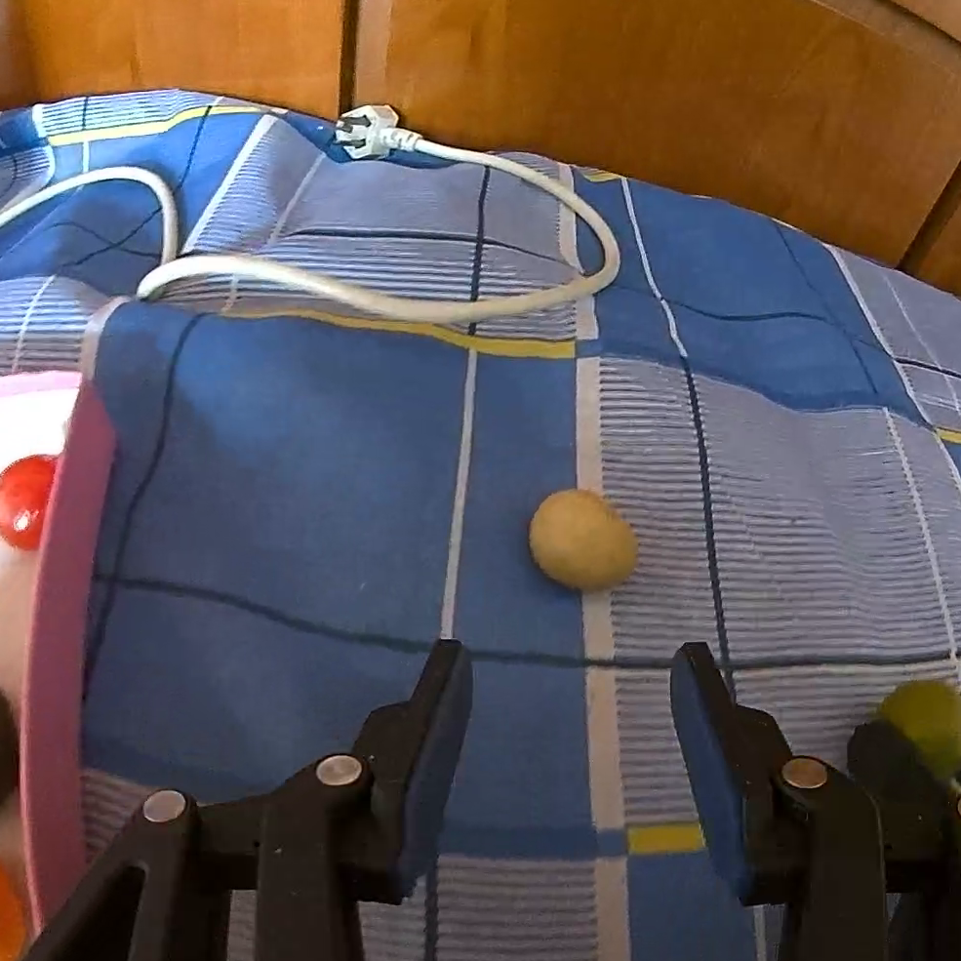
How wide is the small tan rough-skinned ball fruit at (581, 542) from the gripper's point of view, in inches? 1.1 in
